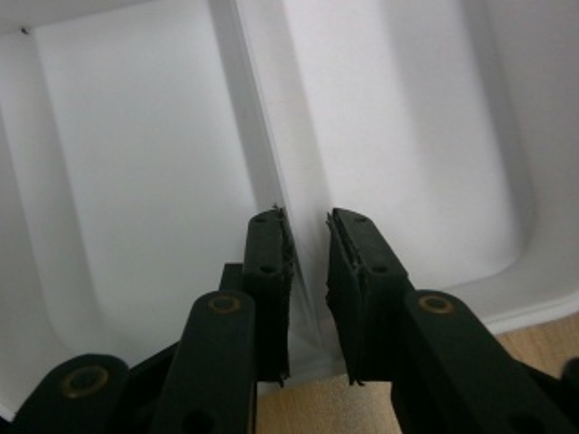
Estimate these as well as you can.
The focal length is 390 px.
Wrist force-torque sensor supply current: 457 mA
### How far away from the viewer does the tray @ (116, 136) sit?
Approximately 3.9 inches

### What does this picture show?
A black two-fingered gripper is held over an empty white container with two compartments, which rests on a wood-look surface.

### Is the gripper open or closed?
Partly open

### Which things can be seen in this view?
Gripper fingers, white divided container, wood-look surface

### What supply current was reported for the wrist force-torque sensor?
457 mA

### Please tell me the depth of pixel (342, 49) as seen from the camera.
Approximately 3.9 inches

